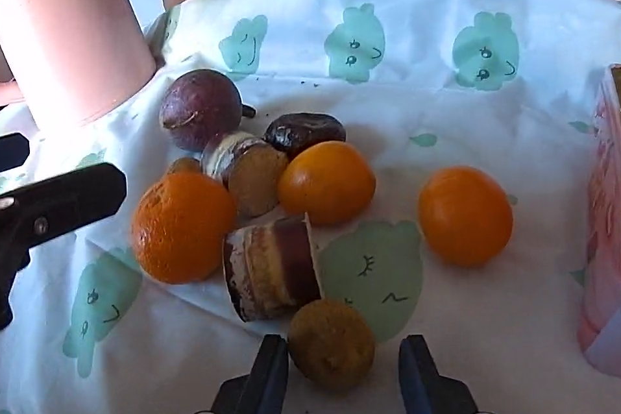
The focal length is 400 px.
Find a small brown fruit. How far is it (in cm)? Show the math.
Position in the image: (331, 346)
Edges: (297, 310), (365, 378)
Size in the image = √((365 - 297)² + (378 - 310)²) = 96 px
Real size ≈ 2.9 cm
Depth = focal length × real size / size in the image = 400 × 2.9 / 96 = 12.1 cm
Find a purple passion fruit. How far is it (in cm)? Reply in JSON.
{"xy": [200, 107], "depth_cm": 19.3}
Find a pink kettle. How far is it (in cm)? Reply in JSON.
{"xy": [57, 12], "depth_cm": 22.7}
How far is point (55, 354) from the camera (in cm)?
14.1
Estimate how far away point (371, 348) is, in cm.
11.5
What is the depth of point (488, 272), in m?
0.145
